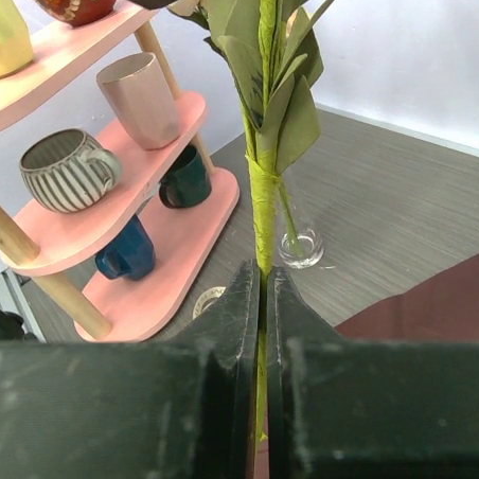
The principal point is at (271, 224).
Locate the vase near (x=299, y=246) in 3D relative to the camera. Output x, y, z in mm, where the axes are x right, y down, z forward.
[40, 32, 612]
